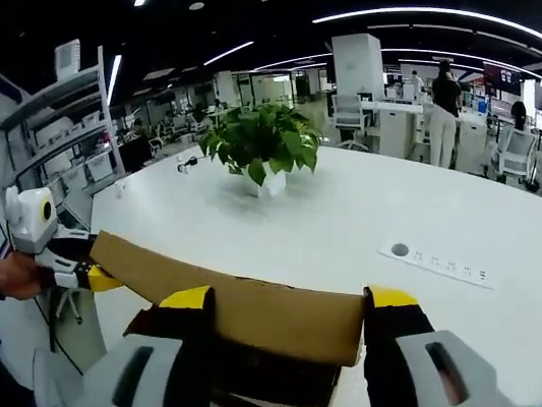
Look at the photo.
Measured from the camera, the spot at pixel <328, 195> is 65.5cm away.
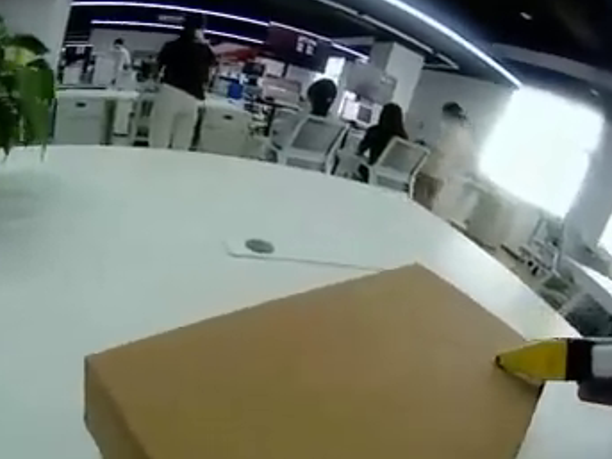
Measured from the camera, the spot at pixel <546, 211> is 394.0cm away.
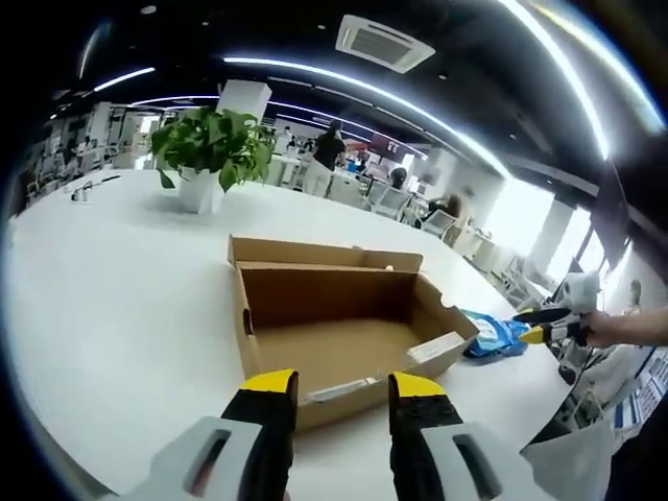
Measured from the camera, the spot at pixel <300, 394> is 20.4cm away.
